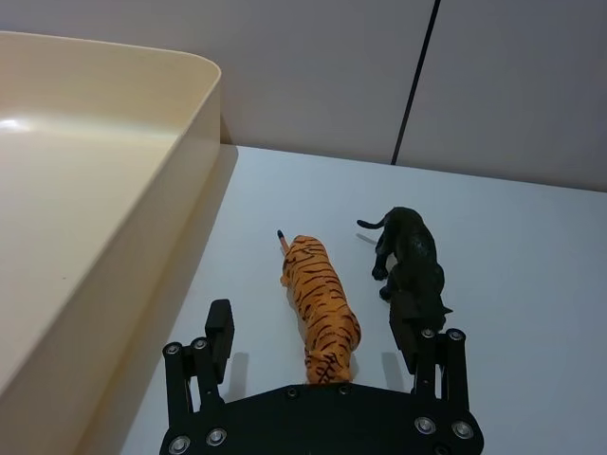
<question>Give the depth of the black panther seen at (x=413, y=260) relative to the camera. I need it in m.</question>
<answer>0.204 m.</answer>
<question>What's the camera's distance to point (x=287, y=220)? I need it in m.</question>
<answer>0.289 m.</answer>
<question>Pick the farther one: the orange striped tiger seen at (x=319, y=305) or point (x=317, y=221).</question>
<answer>Point (x=317, y=221).</answer>
